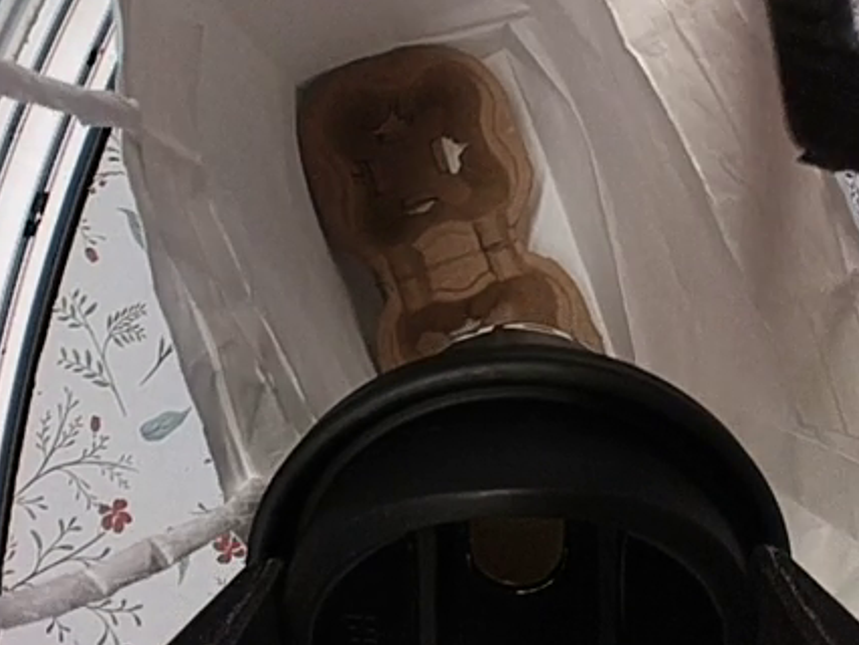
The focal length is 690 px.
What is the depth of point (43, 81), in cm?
31.0
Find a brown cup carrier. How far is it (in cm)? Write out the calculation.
Pixel: (418, 172)
Edges: (352, 253), (531, 184)
Span in pixels = sqrt((531 - 352)**2 + (253 - 184)**2) = 192 px
True span ~ 10.1 cm
Distance = focal length * true span / span in pixels = 690 * 10.1 / 192 = 36.3 cm
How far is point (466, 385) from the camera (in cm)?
9.1
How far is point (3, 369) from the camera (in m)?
0.28
